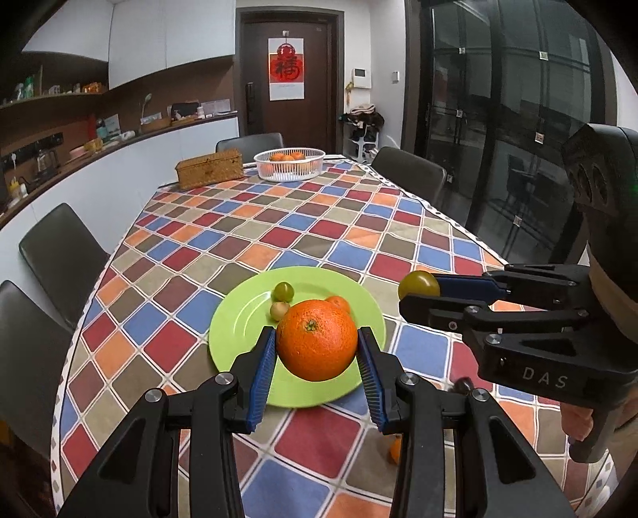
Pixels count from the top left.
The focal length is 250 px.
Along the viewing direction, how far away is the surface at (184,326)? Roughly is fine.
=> About 0.31 meters.
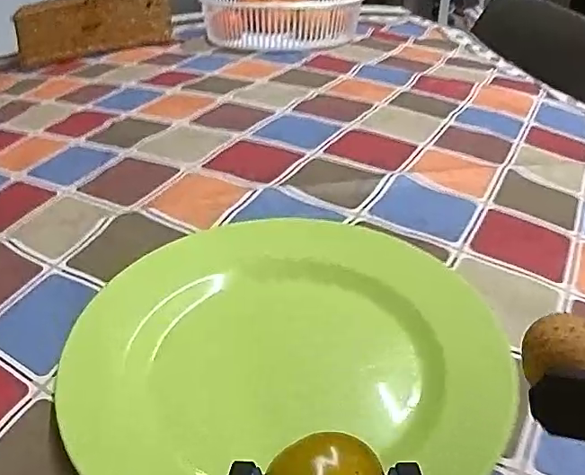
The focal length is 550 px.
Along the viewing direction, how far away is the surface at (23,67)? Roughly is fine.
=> About 0.82 meters.
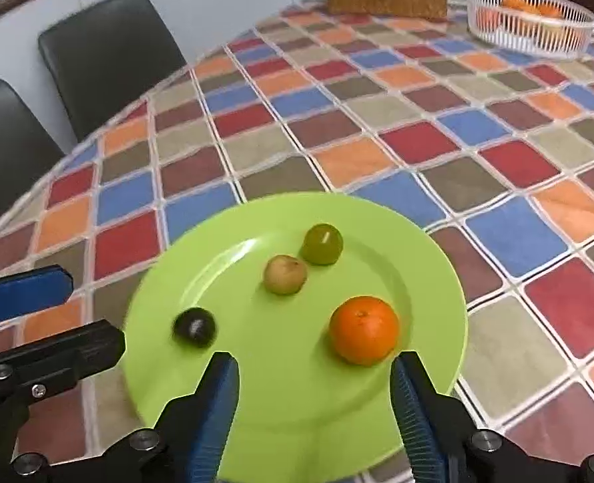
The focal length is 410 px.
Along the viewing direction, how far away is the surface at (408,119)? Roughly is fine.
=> About 0.44 meters.
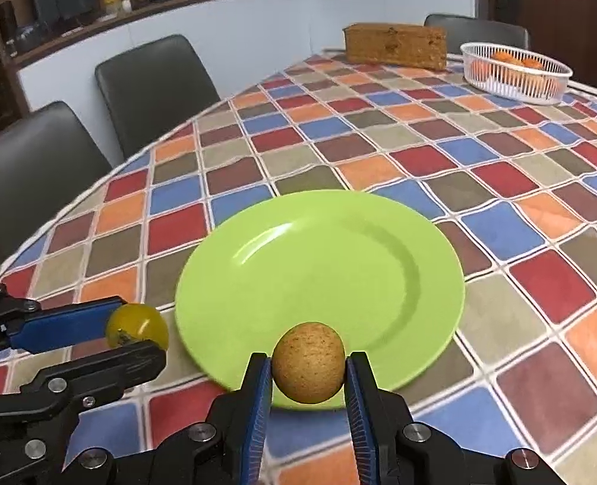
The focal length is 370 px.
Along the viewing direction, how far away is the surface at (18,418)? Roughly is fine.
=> About 0.08 meters.
